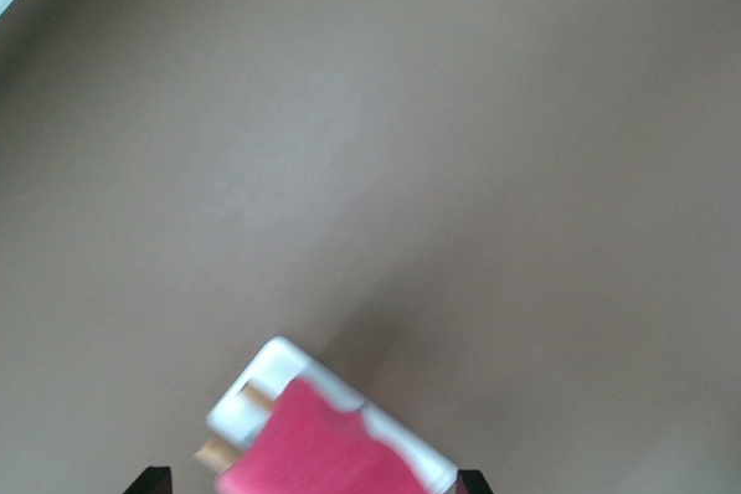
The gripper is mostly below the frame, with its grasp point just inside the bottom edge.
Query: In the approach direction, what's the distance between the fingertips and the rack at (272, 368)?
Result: 29.3 cm
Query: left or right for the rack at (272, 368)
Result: Left
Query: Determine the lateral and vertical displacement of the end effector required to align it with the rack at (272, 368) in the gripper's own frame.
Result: Left 6.2 cm, down 3.1 cm
